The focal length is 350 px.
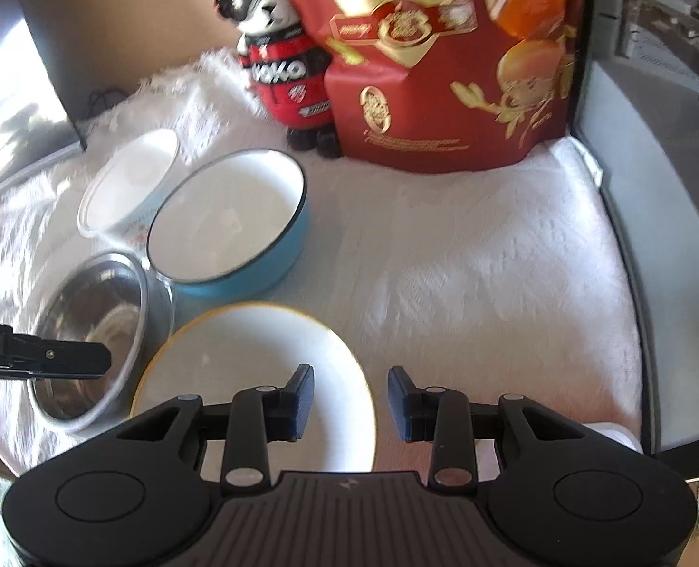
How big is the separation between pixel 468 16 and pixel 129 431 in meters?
0.31

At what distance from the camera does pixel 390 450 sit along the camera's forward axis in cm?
20.7

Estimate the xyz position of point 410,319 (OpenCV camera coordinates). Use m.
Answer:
(0.045, 0.026, 0.256)

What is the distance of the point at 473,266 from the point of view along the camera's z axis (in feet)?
0.88

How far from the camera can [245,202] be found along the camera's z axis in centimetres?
30.0

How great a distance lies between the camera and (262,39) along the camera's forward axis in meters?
0.25

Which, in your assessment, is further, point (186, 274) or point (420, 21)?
point (186, 274)

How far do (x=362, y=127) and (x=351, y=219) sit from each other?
0.304 ft

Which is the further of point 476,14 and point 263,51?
point 263,51

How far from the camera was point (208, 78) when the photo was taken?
39.1cm

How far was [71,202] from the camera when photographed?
393 mm

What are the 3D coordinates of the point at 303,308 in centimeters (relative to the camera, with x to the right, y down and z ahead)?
(-3.6, 2.0, 27.8)

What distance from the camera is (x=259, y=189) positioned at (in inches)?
11.57

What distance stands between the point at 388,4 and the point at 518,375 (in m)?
0.28

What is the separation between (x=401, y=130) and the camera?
0.29 metres

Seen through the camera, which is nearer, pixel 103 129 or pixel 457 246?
pixel 457 246

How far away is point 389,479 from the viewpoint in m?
0.06

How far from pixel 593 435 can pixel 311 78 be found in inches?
12.92

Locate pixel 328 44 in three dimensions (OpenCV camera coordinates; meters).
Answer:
(-0.018, -0.206, 0.253)

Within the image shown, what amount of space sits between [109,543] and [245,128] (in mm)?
445

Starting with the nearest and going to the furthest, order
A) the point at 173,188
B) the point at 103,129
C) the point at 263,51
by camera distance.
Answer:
the point at 263,51 → the point at 173,188 → the point at 103,129

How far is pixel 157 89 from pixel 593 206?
0.55 meters

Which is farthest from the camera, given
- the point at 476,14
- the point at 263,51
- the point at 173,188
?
the point at 173,188
